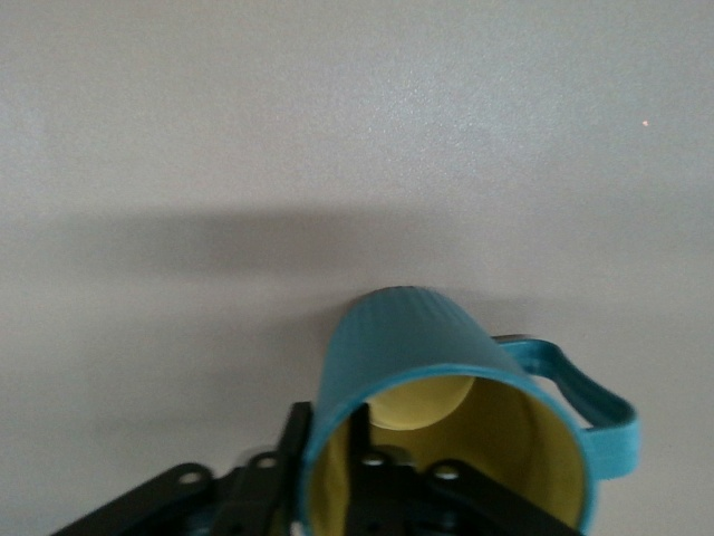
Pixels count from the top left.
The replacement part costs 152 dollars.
Tell me the distance from the camera to the cup at (423,357). Report lengths in m. Leave out the unit.
Answer: 0.128
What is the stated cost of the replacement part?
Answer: 152 dollars.
distance camera the point at (49,470)
Report lengths in m. Leave out the unit.
Answer: 0.217
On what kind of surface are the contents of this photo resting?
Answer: A plain, light grey surface.
For this image, is the camera closer to the point at (590,189) or not, when compared with the point at (63,490)?
Answer: Yes
Compute the depth of the point at (333,380) in camera coordinates. Report lengths in m. Leave out the unit.
Answer: 0.146
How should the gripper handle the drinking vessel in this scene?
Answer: It should hold the wall or handle firmly but gently, without squeezing too hard.
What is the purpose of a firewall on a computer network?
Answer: A firewall monitors network traffic and blocks connections that its rules do not permit.
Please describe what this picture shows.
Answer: The picture shows a black gripper with one finger inside a blue mug that has a yellow interior and a handle, against a plain grey surface.
